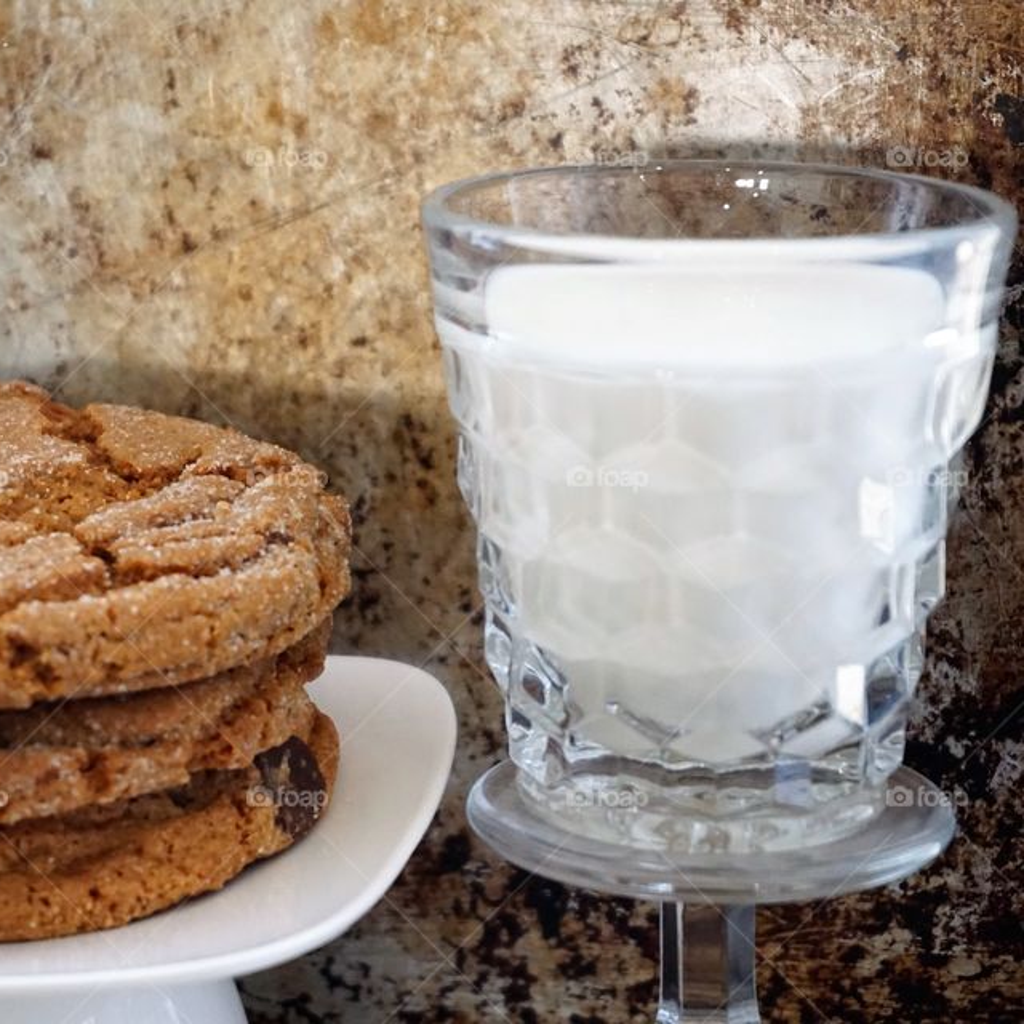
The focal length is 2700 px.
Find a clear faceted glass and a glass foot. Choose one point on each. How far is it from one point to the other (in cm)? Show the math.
Clear faceted glass: at (712, 474), depth ~ 30.6 cm
Glass foot: at (717, 874), depth ~ 31.2 cm
Difference in the image plane ~ 4.6 cm
Depth difference = 31.2 - 30.6 = 0.6 cm
Total distance = sqrt(difference in the image plane**2 + depth difference**2) = sqrt(4.6**2 + 0.6**2) = 4.6 cm
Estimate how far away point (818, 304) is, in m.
0.301
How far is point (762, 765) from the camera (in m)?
0.319
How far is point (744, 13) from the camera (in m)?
0.369
